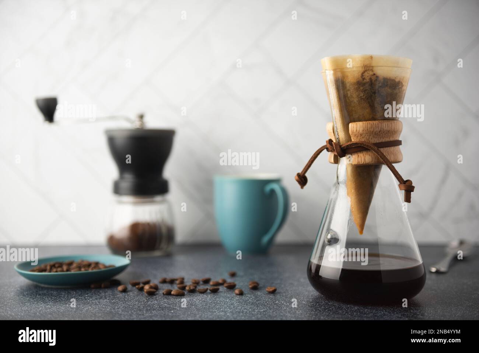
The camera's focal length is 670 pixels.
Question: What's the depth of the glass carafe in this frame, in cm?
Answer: 57.5 cm

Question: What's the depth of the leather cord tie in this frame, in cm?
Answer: 57.6 cm

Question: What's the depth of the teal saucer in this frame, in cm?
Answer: 63.0 cm

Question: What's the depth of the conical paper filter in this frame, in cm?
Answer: 57.1 cm

